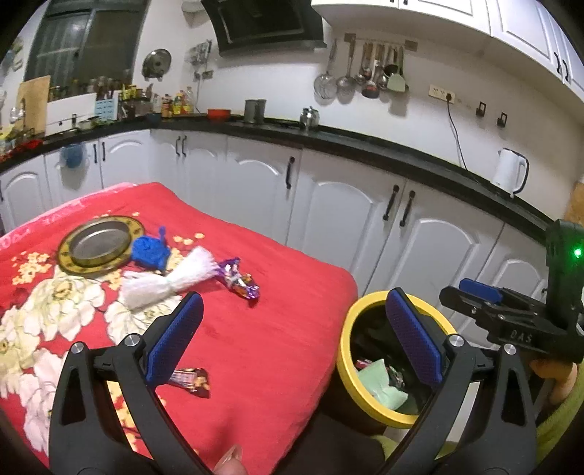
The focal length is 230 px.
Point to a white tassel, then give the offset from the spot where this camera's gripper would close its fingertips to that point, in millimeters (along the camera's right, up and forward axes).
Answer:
(164, 281), offset (-169, -30, 129)

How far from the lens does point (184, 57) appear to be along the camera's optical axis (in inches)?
59.93

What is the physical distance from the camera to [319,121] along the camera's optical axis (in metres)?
1.255

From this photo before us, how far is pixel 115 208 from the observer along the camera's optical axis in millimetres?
408

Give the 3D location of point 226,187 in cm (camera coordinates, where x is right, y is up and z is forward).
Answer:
(-32.0, 22.1, 105.9)

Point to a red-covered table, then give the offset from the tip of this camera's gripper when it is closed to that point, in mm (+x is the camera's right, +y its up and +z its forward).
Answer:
(263,329), offset (-35, -82, 124)

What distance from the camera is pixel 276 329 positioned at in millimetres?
259

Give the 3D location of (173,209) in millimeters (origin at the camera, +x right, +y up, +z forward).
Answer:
(-271, 54, 462)

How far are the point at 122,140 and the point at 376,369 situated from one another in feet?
5.769

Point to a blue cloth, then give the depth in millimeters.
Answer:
(149,250), 296 millimeters

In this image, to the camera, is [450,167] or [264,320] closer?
[264,320]

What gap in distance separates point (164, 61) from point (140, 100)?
45.6 centimetres

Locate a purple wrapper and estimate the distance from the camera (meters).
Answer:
[239, 281], 0.295 meters

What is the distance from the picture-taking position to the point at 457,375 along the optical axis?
46 mm

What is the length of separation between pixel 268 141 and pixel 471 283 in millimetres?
840

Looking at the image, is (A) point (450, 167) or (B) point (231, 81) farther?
(B) point (231, 81)

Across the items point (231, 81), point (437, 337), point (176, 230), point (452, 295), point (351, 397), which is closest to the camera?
point (437, 337)

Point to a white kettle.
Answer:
[511,177]

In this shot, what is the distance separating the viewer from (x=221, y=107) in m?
1.538

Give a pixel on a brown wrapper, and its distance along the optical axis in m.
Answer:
(192, 380), 0.168 m

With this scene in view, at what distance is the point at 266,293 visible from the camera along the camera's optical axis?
1.016 feet

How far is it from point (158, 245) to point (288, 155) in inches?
25.12

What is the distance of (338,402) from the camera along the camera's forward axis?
255mm
